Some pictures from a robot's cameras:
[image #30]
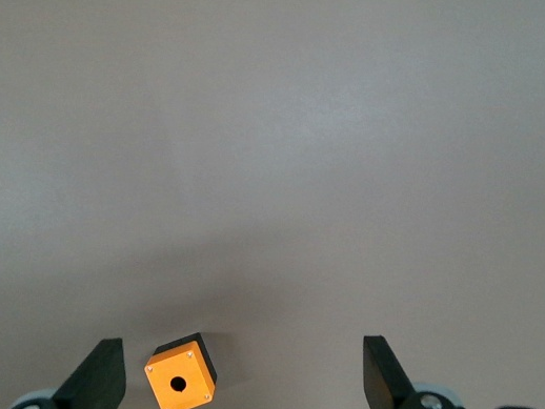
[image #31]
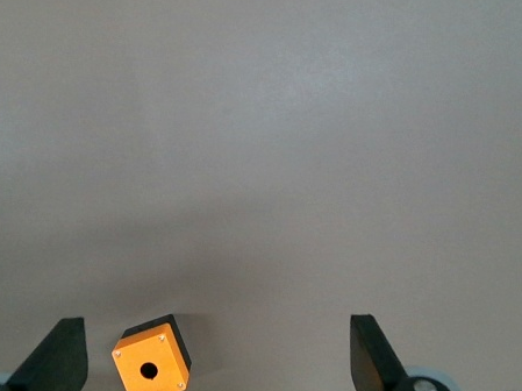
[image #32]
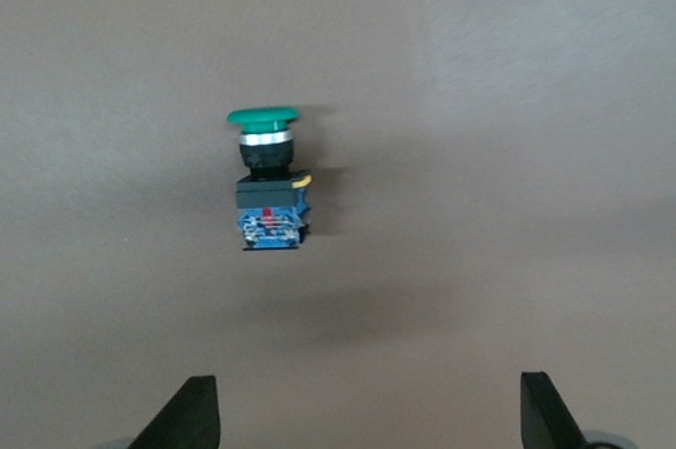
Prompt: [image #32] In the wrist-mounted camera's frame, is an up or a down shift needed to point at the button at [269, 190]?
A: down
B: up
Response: B

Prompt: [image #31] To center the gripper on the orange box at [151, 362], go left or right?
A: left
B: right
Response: A

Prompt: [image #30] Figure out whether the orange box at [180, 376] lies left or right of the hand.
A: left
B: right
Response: A

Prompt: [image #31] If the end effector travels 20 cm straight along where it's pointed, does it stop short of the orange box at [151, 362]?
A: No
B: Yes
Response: B

